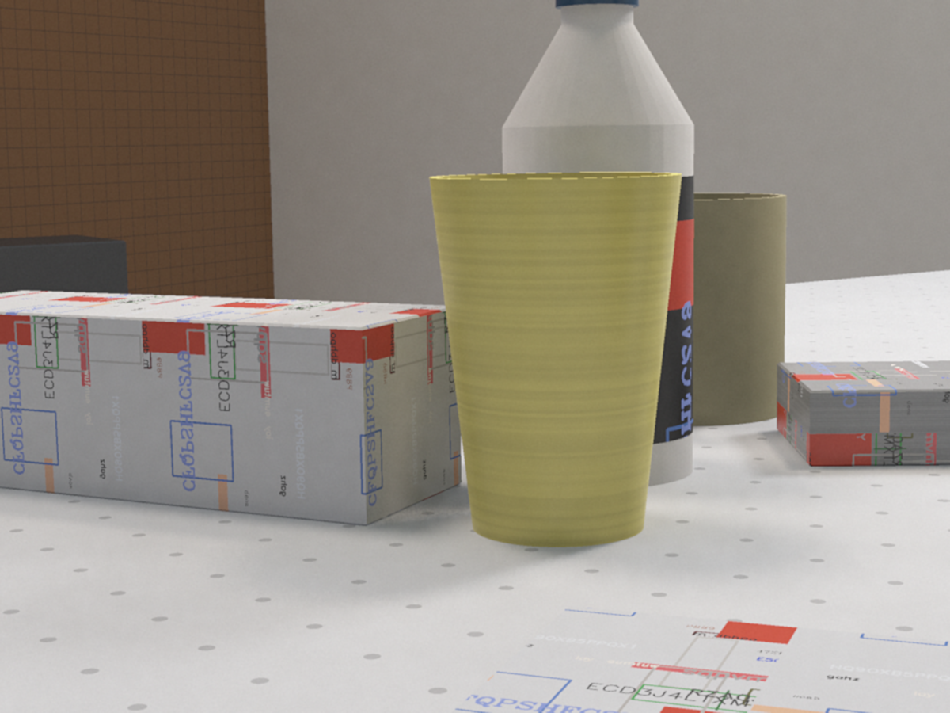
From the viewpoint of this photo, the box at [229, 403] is 0.535 metres away.
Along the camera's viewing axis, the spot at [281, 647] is 0.396 metres out.
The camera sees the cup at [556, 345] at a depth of 0.474 metres.
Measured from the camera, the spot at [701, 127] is 4.240 metres away.
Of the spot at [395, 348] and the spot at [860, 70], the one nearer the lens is the spot at [395, 348].
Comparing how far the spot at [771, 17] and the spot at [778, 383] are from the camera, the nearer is the spot at [778, 383].
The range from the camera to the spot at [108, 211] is 4.368 metres.
